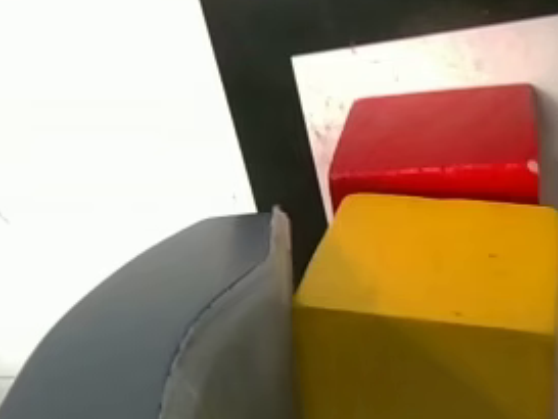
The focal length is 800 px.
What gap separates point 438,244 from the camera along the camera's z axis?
13.2 cm

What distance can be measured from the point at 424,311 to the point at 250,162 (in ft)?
0.319

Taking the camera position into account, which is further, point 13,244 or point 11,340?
point 11,340

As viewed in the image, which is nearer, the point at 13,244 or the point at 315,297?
the point at 315,297

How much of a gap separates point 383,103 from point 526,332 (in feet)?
0.279

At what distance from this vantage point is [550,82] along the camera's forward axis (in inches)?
7.07

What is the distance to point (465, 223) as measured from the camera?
0.447 feet

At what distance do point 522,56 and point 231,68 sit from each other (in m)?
0.066

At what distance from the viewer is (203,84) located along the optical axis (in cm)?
19.9

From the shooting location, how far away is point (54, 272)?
23.9 centimetres

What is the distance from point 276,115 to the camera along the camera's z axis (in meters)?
0.198

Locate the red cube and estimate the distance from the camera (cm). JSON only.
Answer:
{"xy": [440, 137], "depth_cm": 16.4}

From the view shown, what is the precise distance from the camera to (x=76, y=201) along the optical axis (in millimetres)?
224

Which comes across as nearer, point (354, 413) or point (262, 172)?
point (354, 413)

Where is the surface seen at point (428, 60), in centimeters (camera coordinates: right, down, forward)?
(3.4, -3.3, 18.4)

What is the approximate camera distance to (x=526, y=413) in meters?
0.115

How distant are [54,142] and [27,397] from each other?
14.0 centimetres

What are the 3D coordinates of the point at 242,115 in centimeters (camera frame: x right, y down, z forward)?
(-0.9, -2.3, 20.0)

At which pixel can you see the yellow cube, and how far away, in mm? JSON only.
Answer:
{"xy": [432, 358], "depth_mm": 117}
